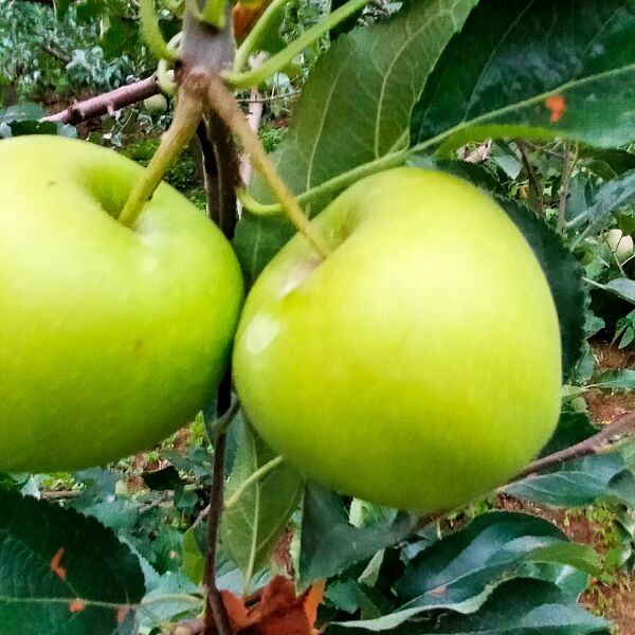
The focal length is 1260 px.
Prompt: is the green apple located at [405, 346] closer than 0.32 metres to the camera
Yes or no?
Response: yes

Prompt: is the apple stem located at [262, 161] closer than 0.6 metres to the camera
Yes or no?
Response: yes

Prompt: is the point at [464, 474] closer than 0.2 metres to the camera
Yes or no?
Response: no

